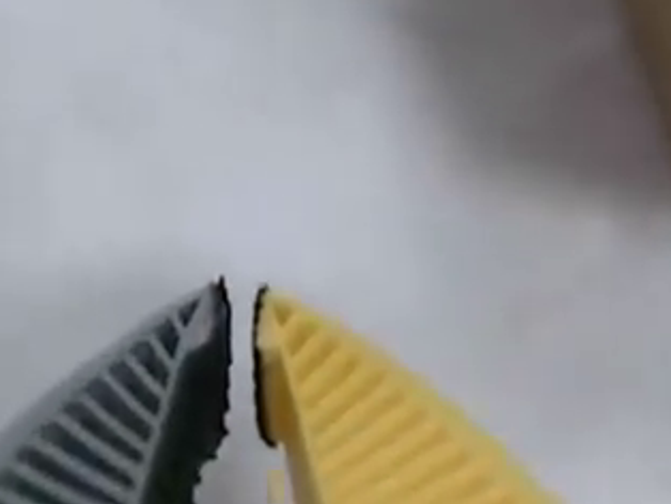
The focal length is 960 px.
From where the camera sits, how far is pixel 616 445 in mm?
142

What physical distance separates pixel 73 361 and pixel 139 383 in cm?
5.2

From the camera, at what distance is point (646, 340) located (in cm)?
14.3

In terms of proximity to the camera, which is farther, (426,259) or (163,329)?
(426,259)

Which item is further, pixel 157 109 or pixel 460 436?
pixel 157 109

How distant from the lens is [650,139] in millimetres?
148

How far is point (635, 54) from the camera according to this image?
150mm

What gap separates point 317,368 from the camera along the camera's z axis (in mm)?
118

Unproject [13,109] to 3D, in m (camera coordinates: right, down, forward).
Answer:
(-0.057, -0.025, 0.167)

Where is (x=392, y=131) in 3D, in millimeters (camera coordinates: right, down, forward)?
(9, -19, 155)

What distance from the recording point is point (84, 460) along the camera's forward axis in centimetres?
10.0

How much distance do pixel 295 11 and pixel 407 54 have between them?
2.1 centimetres

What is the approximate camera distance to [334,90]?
0.516ft

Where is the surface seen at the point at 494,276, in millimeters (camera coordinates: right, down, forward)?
(24, 4, 148)

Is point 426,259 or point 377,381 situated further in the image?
point 426,259

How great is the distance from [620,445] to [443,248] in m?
0.037

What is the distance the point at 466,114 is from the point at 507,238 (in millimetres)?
21

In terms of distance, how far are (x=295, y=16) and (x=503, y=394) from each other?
7.0 centimetres

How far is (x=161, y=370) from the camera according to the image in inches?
4.50

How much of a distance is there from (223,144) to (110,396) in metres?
0.061

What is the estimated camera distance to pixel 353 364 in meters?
0.118
